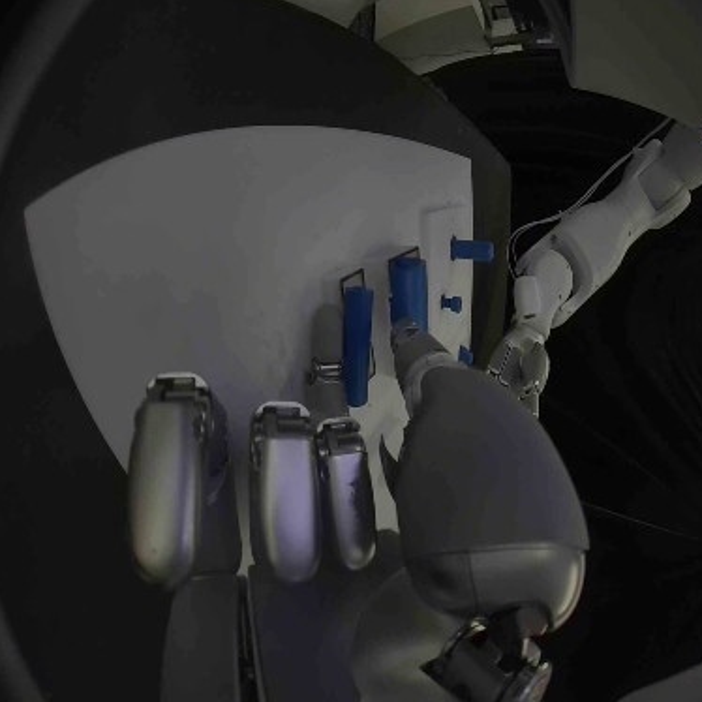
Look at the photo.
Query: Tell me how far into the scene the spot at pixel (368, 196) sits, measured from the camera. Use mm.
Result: ~156 millimetres.
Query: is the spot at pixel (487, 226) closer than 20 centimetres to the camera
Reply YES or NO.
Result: NO.
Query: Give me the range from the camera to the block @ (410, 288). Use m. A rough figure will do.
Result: ~0.15 metres.
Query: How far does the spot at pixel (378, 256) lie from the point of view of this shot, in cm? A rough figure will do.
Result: ~17 centimetres.
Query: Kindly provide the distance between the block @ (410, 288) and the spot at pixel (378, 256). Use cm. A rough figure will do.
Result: ~3 centimetres.
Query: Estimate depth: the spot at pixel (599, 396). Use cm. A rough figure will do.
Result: ~60 centimetres.
